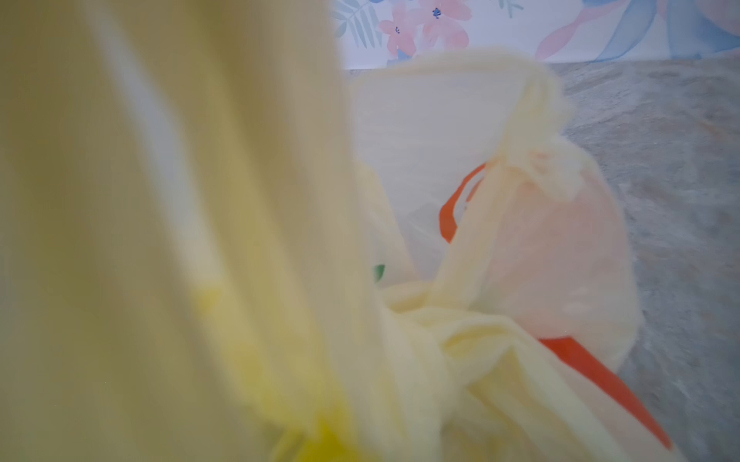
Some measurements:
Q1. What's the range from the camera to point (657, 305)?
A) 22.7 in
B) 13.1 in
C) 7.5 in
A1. C

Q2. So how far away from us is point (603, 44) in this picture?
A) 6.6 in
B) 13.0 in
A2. B

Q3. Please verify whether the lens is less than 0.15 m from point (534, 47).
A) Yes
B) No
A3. B

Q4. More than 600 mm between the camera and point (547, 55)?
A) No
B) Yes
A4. A

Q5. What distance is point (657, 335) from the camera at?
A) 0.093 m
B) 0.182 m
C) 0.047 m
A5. B

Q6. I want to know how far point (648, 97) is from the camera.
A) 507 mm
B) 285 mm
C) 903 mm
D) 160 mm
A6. B

